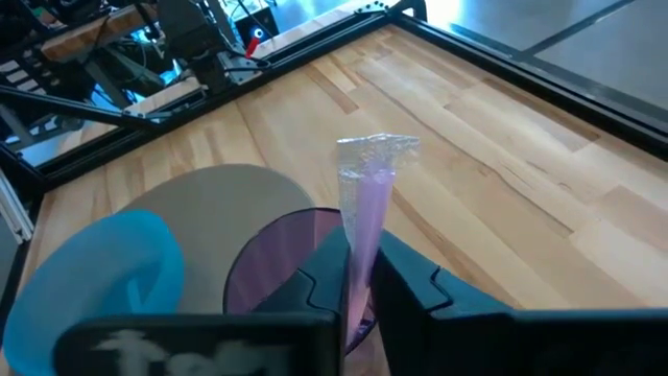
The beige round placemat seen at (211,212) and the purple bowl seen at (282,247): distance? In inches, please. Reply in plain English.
Straight-line distance, the beige round placemat seen at (211,212) to the purple bowl seen at (282,247): 11.1 inches.
